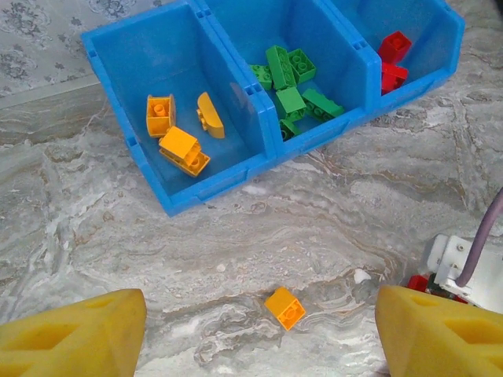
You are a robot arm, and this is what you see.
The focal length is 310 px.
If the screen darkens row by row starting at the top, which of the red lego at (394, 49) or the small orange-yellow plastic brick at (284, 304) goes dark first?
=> The red lego
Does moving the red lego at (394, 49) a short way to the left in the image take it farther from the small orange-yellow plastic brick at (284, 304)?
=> No
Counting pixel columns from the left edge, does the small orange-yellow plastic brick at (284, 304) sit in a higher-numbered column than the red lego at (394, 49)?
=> No
